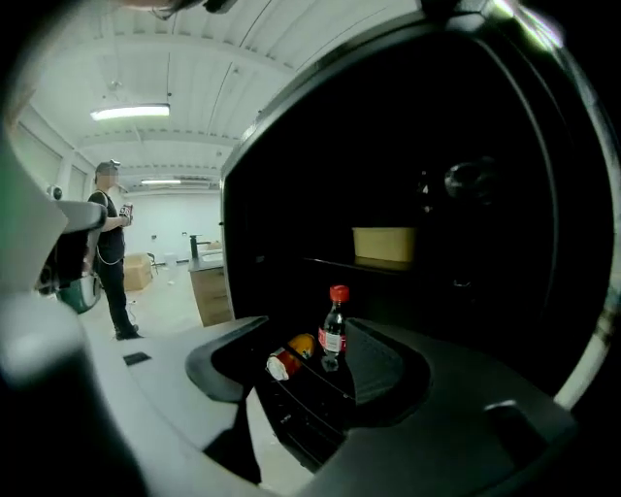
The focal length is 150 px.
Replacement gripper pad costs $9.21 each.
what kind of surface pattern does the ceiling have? The ceiling has a ribbed pattern of long parallel lines.
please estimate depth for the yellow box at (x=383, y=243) 20 cm.
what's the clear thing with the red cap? It's a plastic drink bottle.
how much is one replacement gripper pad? One replacement gripper pad is $9.21.
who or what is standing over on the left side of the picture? A person in dark clothes
